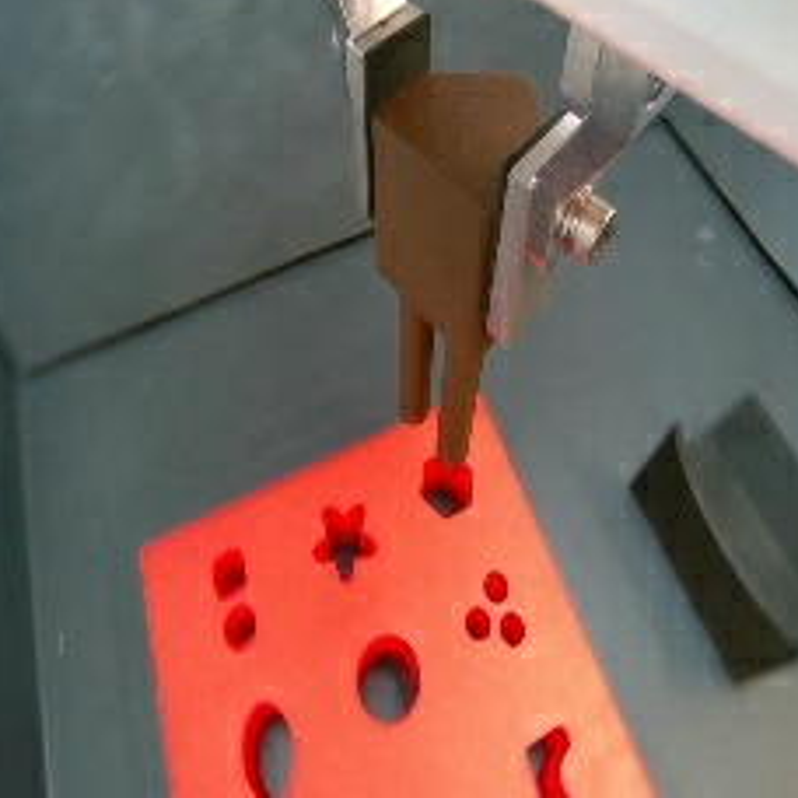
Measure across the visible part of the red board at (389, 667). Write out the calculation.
Actual span ≈ 22.9 cm
Edge pixels: (171, 760), (564, 594)
Span in pixels = sqrt((564 - 171)^2 + (760 - 594)^2) = 427 px
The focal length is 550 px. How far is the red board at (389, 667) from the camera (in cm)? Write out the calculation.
Depth = focal length * actual span / span in pixels = 550 * 22.9 / 427 = 29.5 cm
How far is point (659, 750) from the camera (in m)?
0.343
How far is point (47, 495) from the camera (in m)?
0.389
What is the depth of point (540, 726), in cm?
30.1
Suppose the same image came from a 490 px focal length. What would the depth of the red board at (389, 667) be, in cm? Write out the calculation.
Depth = focal length * actual span / span in pixels = 490 * 22.9 / 427 = 26.3 cm
